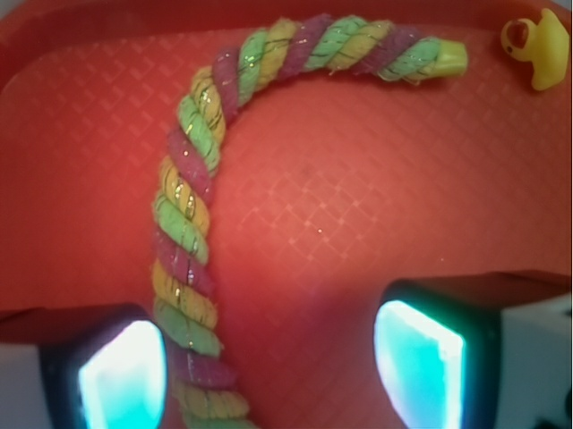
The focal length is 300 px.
What is the Euclidean distance between the small yellow duck at 537,50 and the red tray at 377,188 (mm)? Leave out the unit.
82

How far does the spot at 138,143 sit from the spot at 512,39 (mm)? Leave out the unit.
150

Depth of the small yellow duck at 537,50 from the viewer (mm)? Leave out the unit.
97

From the camera, how far is the red tray at 377,188 (mm)? Leave out the unit.
105

From the camera, how far is the spot at 488,179 (mm)? Leave out the unit.
106

